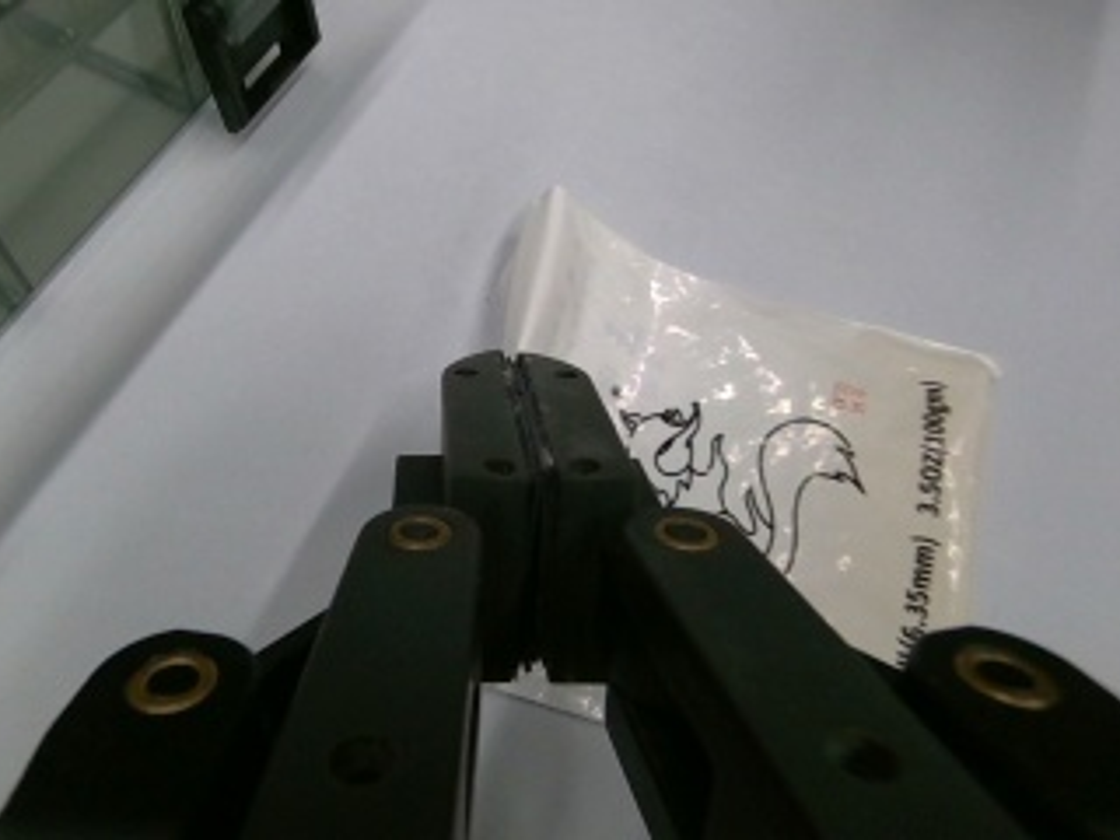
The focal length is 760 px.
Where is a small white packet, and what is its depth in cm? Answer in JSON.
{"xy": [799, 414], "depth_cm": 12.8}
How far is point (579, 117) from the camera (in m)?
0.15
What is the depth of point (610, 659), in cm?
8.3
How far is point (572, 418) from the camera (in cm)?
8.9
